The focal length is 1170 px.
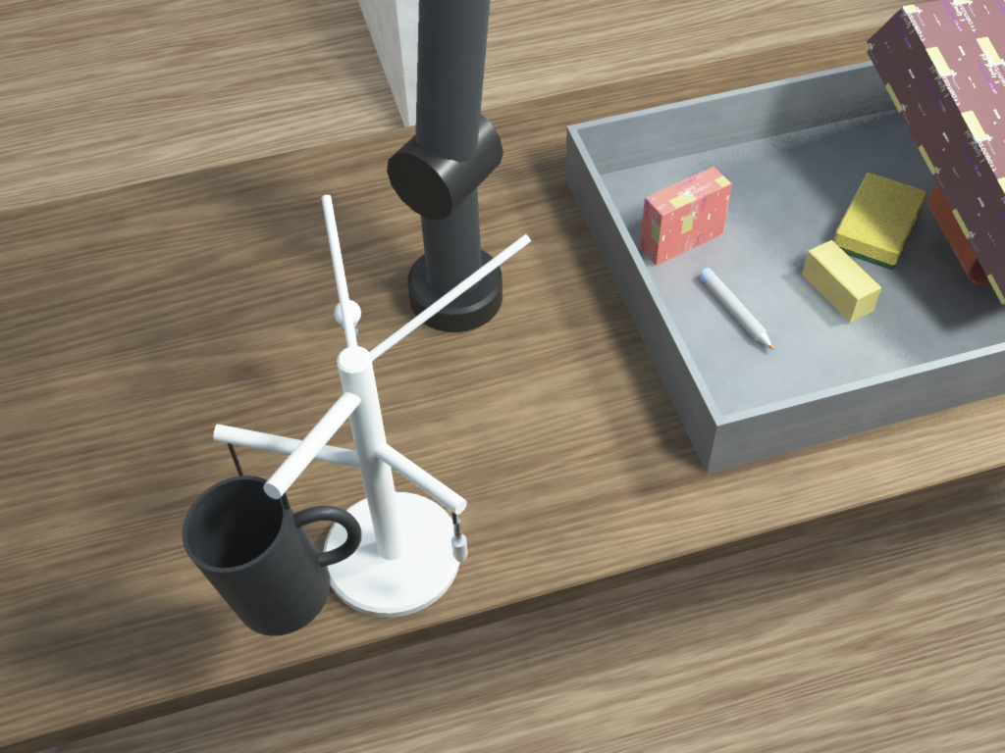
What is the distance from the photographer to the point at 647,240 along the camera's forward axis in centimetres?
118.7

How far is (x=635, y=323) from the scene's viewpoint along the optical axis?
3.767 feet

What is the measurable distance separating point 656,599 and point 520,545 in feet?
2.632

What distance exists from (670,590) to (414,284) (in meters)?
0.818

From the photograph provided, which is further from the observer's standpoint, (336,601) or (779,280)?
(779,280)

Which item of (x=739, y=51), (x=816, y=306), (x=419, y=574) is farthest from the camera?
(x=739, y=51)

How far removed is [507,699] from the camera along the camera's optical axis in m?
1.664

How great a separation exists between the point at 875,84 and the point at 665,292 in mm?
366

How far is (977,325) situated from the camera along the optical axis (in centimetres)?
113.7

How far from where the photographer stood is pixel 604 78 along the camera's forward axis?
98.34 inches

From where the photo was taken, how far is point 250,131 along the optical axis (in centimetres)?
241.9

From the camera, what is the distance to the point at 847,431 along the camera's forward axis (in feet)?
3.473

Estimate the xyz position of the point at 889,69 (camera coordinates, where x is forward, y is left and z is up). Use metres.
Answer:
(1.088, -0.360, 0.286)

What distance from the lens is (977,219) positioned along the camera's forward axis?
104.8cm

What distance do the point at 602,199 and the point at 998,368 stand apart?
40.0 cm

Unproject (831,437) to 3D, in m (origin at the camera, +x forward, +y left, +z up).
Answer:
(1.059, -0.298, -0.056)

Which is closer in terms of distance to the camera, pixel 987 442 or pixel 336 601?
pixel 336 601

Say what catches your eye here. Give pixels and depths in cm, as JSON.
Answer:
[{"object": "sponge", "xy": [879, 221], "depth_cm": 118.8}, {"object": "box", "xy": [684, 216], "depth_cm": 115.8}]
